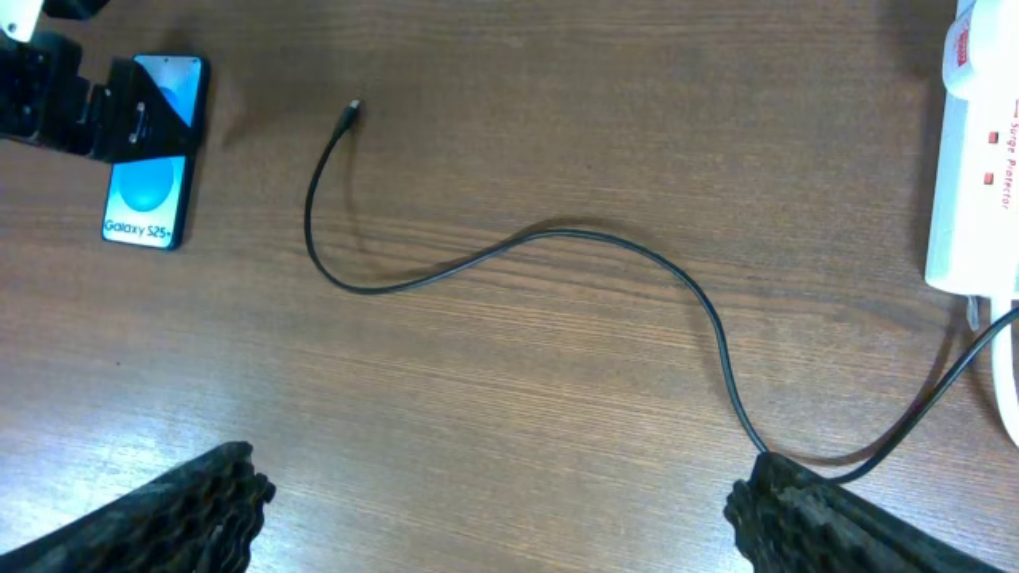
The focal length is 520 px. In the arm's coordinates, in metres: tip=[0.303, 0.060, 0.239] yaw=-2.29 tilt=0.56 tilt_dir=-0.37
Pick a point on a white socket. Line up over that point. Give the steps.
White socket: at (973, 152)
Going straight down, the gripper lands at: (586, 373)
Error right in the image ≈ 0.210 m
Error up in the image ≈ 0.126 m
Image right, in the arm's axes = (cos(yaw), sin(yaw)) = (cos(-2.29), sin(-2.29)) = (-0.659, -0.752)
Image up, in the arm's axes = (-sin(yaw), cos(yaw)) = (0.752, -0.659)
Move = error right × image right + error up × image up = 0.210 × (-0.659, -0.752) + 0.126 × (0.752, -0.659) = (-0.044, -0.241) m
New position = tip + move = (0.303, 0.060) + (-0.044, -0.241) = (0.259, -0.181) m
Distance to move = √((-0.044)² + (-0.241)²) = 0.245 m
Lined up before the move (within 0.02 m)? 0.245 ≥ 0.02, so no
